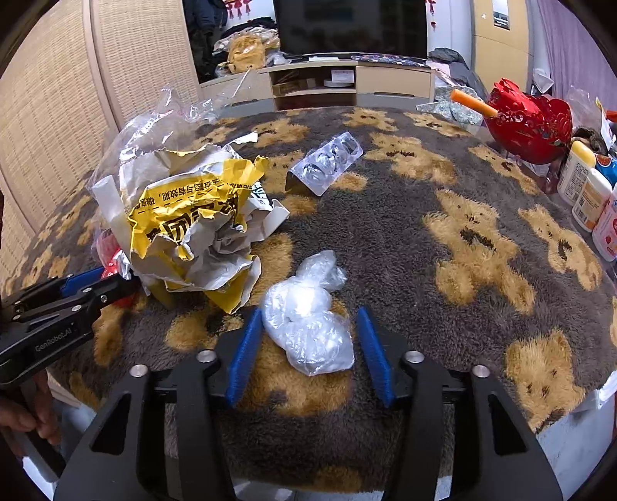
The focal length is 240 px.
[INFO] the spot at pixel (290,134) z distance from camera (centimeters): 33
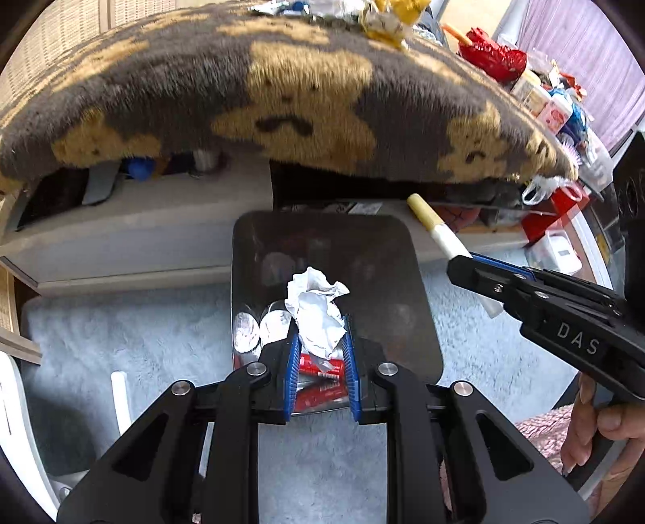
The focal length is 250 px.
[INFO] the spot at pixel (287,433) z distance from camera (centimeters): 35
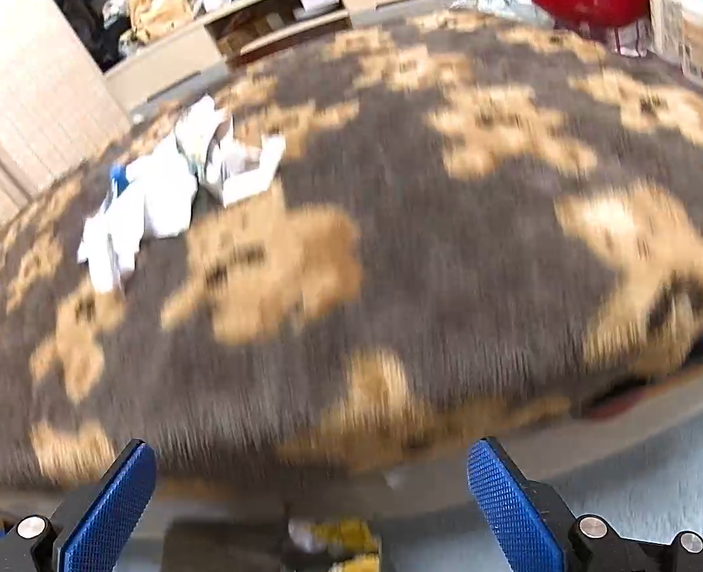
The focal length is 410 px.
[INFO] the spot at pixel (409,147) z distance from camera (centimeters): 24
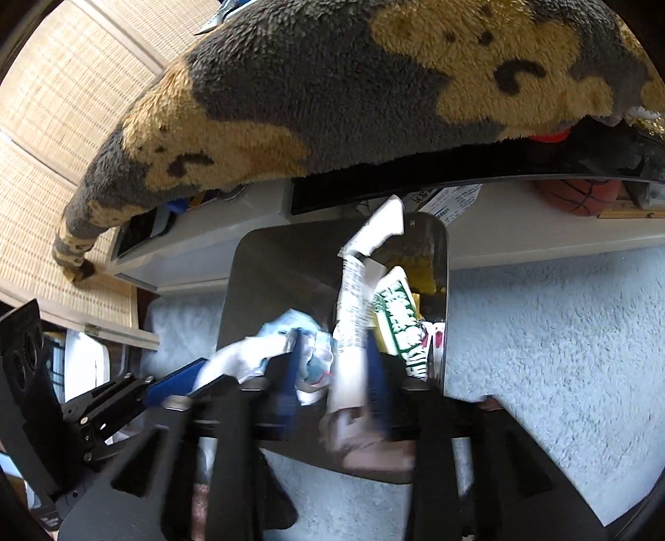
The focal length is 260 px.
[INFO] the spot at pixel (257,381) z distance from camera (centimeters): 8
